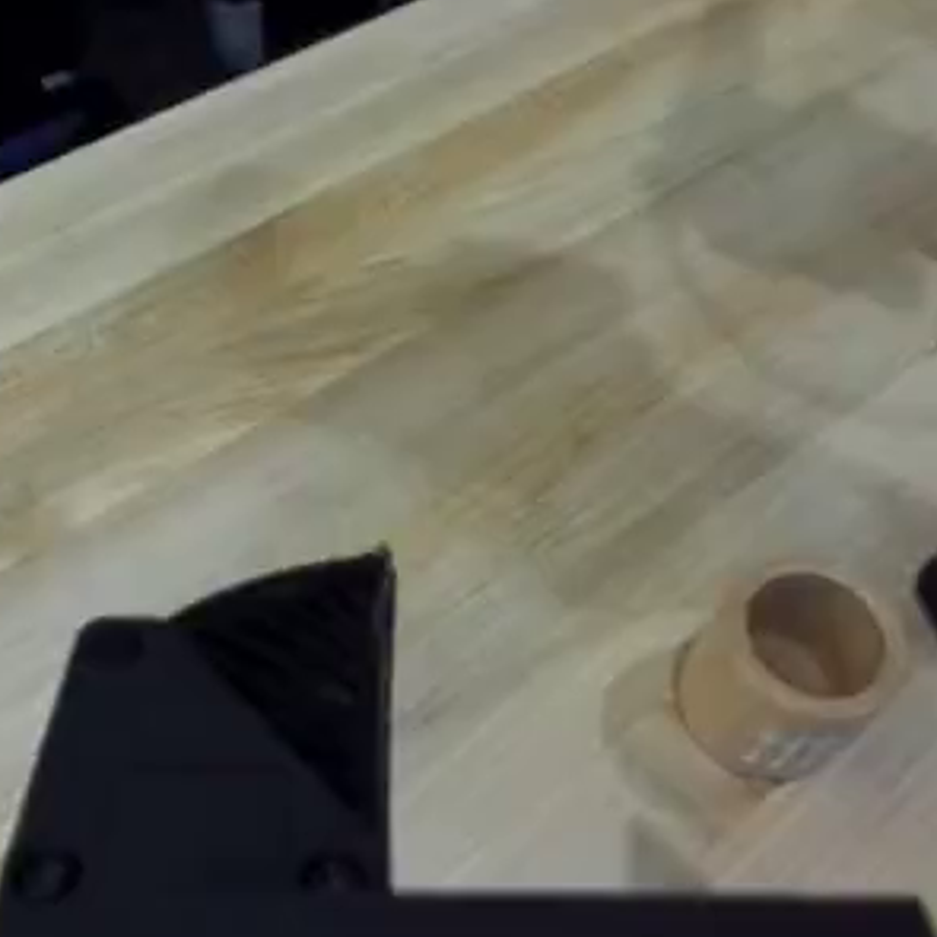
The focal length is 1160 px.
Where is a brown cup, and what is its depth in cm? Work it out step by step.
Location: (744, 709)
Edges: (716, 761), (855, 587)
Size in the image = √((855 − 716)² + (761 − 587)²) = 223 px
True size ≈ 7.4 cm
Distance = focal length × true size ÷ size in the image = 1160 × 7.4 ÷ 223 = 38.5 cm
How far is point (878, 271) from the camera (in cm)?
52.3
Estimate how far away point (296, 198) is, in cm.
52.9
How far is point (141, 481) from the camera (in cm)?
44.5
